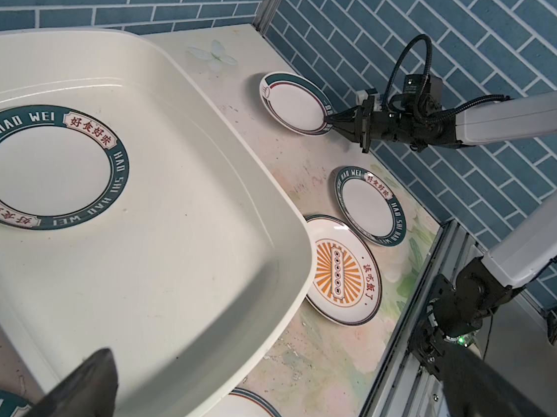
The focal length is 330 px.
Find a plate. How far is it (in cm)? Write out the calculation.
Location: (345, 288)
Edge pixels: (343, 222), (344, 324)
Size in pixels = √((344 - 343)² + (324 - 222)²) = 102 px
Physical size ≈ 16.7 cm
Distance = focal length × physical size / size in pixels = 330 × 16.7 / 102 = 54.0 cm
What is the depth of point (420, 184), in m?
0.869
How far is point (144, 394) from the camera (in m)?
0.341
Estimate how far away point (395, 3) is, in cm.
76.8
